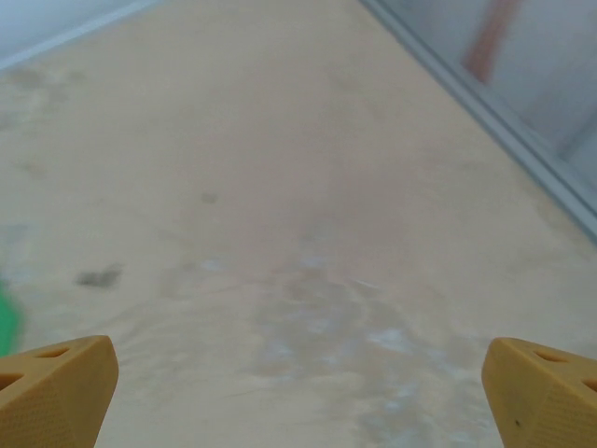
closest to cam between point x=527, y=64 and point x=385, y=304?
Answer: point x=385, y=304
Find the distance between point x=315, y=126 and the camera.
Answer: 0.311 m
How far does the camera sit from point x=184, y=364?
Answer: 0.244 m
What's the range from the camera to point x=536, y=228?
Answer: 0.257 m
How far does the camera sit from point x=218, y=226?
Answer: 0.282 m
